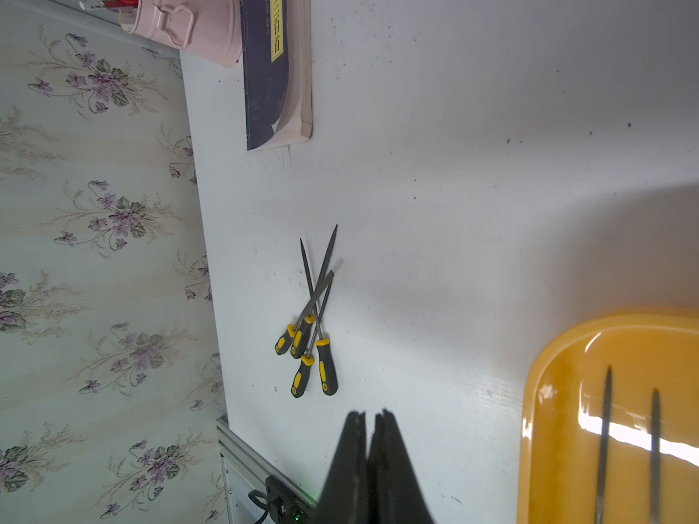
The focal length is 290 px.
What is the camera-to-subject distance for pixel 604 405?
0.565 ft

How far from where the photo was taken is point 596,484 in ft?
0.591

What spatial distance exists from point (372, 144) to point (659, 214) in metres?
0.204

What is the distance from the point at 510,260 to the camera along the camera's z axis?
20.1 cm

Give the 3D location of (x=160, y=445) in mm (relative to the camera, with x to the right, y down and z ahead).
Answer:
(-378, 344, 611)

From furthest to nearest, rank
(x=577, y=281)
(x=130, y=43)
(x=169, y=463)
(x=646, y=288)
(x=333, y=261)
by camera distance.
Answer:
(x=169, y=463) → (x=130, y=43) → (x=333, y=261) → (x=577, y=281) → (x=646, y=288)

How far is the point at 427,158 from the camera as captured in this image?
23.5 centimetres

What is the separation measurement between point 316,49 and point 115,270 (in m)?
0.508

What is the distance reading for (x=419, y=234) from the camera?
0.815 ft

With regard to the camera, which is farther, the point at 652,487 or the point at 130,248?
the point at 130,248

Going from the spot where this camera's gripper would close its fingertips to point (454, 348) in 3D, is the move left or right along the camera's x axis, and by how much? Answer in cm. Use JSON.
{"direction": "right", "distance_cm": 8.2}

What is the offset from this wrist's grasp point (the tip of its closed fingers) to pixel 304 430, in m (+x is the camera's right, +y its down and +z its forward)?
(-0.065, 0.165, 0.310)

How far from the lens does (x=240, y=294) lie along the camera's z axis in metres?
0.487

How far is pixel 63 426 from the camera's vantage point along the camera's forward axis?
0.511 meters

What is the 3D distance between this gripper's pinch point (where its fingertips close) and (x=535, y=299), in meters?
0.158

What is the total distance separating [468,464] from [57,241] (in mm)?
658

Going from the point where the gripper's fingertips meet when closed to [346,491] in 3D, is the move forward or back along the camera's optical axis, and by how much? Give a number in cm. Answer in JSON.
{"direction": "back", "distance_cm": 3.1}

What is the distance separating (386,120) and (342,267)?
0.465 feet

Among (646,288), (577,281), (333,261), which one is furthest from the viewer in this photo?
(333,261)

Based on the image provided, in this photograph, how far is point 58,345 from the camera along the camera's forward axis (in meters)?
0.505

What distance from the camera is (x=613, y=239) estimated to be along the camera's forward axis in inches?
6.41

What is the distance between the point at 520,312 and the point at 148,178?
0.657m

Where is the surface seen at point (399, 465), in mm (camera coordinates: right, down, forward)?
(12, 45, 70)

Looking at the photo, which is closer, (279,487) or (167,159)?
(279,487)

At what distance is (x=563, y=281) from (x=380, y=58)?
0.725 ft

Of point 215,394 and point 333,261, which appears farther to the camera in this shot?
point 215,394

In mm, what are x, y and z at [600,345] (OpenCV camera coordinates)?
(152, 47, 170)
